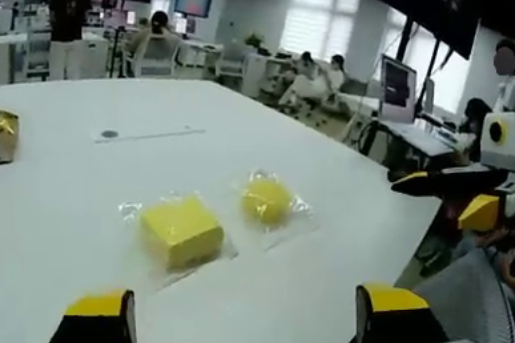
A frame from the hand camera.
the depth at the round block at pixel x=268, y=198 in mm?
430 millimetres
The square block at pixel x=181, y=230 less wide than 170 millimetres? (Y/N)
Y
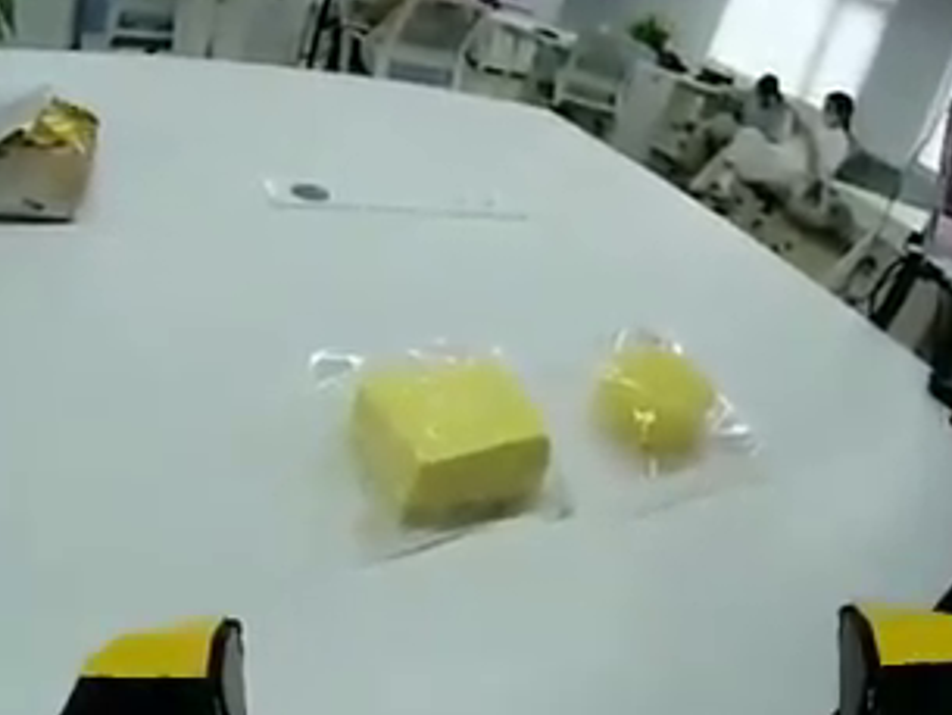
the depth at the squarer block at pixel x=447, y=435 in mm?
320 millimetres
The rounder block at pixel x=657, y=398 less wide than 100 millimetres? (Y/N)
Y
